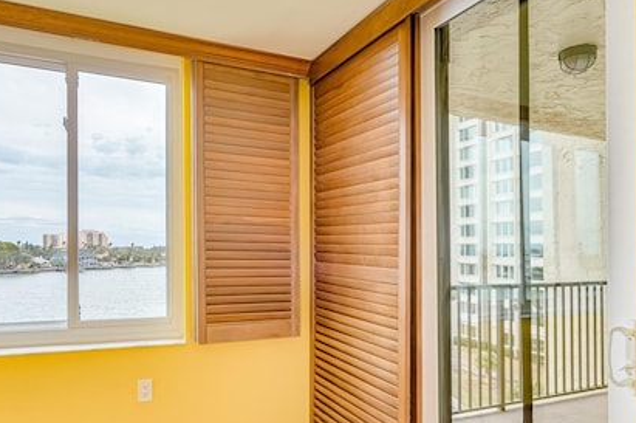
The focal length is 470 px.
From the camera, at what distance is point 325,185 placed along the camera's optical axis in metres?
2.68

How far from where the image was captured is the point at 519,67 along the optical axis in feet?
5.63

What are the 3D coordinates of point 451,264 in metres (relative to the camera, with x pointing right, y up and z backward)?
(0.53, -0.22, -1.96)

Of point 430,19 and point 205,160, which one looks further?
point 205,160

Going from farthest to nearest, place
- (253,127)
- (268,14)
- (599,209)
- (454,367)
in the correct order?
(253,127) → (268,14) → (454,367) → (599,209)

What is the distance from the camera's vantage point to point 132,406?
232cm

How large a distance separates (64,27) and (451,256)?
206 centimetres

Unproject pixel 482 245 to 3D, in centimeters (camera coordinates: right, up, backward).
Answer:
(61, -13, -183)

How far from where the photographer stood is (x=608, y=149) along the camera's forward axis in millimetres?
1397

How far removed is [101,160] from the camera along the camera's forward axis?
2466 mm

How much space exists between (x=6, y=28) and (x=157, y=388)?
193 centimetres

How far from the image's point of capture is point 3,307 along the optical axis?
2181mm

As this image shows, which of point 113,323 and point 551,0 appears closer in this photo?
point 551,0

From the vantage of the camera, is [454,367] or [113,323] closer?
[454,367]

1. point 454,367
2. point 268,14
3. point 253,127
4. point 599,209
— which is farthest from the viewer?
point 253,127

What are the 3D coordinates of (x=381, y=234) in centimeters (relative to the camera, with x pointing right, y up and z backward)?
(28, -11, -220)

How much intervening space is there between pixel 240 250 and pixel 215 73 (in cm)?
97

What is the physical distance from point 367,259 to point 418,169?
0.50 m

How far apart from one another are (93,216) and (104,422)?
107cm

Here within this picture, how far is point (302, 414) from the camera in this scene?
9.08ft

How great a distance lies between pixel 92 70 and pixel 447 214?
1.94 m

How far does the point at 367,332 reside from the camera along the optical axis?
226cm

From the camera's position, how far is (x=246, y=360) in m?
2.64
